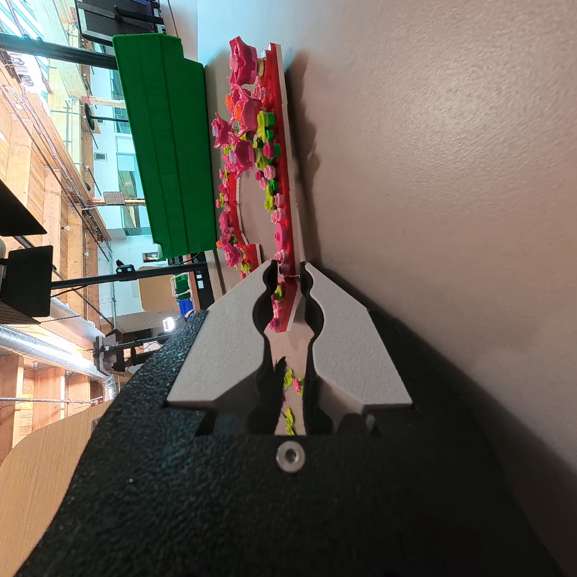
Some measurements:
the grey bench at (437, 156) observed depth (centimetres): 7.2
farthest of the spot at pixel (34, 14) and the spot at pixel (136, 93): spot at pixel (34, 14)
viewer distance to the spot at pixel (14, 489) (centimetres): 36.2
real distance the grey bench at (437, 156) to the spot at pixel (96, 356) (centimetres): 177.9
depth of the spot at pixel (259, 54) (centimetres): 17.1
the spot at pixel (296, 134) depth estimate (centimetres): 14.2
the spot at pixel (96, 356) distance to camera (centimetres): 137.3
